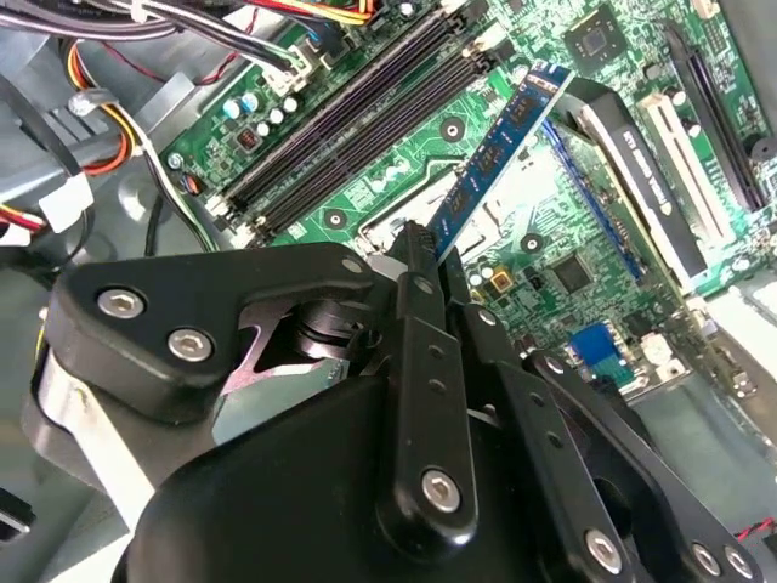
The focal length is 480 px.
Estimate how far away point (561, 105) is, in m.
0.195
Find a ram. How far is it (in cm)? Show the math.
Position in the image: (498, 151)
Edges: (437, 237), (556, 66)
Size in pixels = √((556 - 437)² + (237 - 66)²) = 208 px
Actual size ≈ 6.2 cm
Depth = focal length × actual size / size in pixels = 480 × 6.2 / 208 = 14.3 cm
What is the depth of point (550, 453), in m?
0.082
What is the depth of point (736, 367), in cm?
21.6
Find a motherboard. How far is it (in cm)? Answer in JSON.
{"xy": [366, 201], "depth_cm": 25.1}
